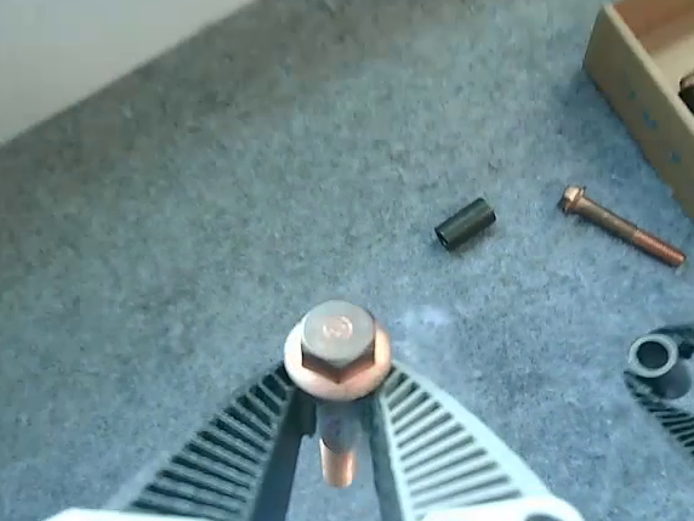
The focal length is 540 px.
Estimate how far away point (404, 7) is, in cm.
38.6
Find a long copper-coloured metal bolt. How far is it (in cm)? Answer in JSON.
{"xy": [574, 202], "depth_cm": 32.1}
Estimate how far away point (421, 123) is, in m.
0.36
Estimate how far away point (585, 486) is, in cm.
29.1
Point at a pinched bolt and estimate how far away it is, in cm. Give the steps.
Position in the image: (340, 329)
Edge pixels: (338, 300), (338, 380)
Apparent size = 380 - 300 = 80 px
Physical size: about 1.7 cm
Distance = focal length * physical size / apparent size = 540 * 1.7 / 80 = 11.5 cm
